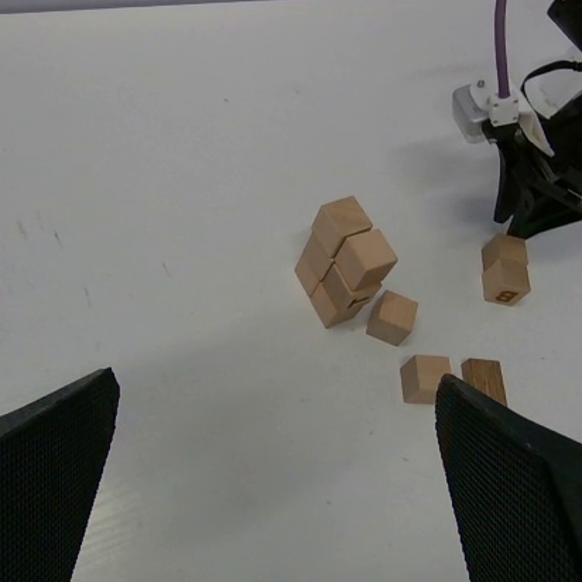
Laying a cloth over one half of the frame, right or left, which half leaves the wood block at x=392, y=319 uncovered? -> Left
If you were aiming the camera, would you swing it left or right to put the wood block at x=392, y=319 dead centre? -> Right
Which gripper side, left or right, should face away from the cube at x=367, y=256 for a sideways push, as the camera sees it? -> Left
